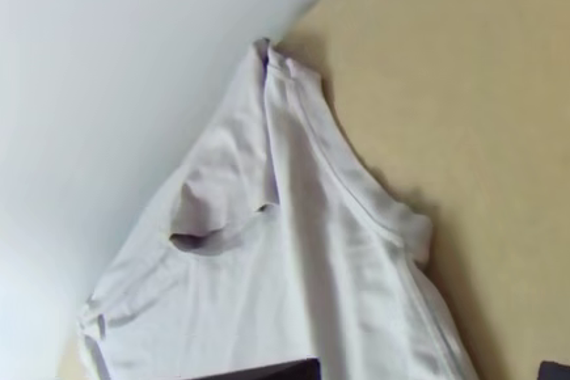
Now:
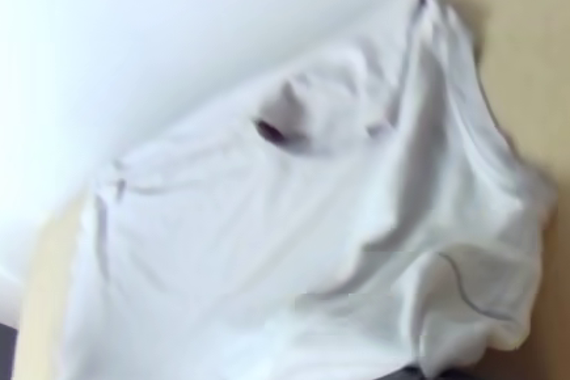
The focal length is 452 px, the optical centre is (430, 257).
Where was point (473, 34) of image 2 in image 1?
[317, 73]
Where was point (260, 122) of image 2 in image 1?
[174, 236]
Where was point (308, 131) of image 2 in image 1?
[217, 224]
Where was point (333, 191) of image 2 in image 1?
[255, 277]
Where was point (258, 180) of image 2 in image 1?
[197, 284]
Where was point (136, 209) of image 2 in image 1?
[119, 339]
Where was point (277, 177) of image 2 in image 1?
[209, 276]
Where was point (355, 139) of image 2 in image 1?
[254, 219]
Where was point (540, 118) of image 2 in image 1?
[398, 139]
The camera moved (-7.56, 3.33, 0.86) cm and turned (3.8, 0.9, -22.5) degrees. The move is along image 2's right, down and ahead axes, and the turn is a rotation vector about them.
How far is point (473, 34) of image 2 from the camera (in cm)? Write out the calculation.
Same point in image 1: (317, 73)
Lens distortion: too large to triangulate
Depth ≈ 36.6 cm
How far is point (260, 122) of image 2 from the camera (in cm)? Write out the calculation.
Same point in image 1: (174, 236)
Lens distortion: too large to triangulate
Depth ≈ 38.5 cm
